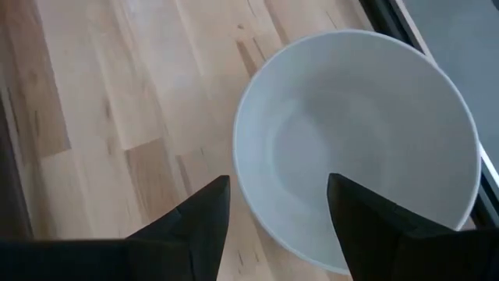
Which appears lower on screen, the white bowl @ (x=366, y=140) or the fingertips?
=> In the camera image, the fingertips appear lower than the white bowl @ (x=366, y=140).
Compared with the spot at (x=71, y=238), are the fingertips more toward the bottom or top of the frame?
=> The fingertips are nearer the top of the frame than the spot at (x=71, y=238).
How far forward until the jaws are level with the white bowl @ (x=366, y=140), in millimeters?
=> Only counting the approach direction, the white bowl @ (x=366, y=140) is forward of the fingertip plane by 129 millimeters.
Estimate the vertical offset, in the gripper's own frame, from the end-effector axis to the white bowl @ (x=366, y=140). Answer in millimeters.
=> The TCP, moving up or down in gripper coordinates to center on the white bowl @ (x=366, y=140), needs to go 29 millimeters down.
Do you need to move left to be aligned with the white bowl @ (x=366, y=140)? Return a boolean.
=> False
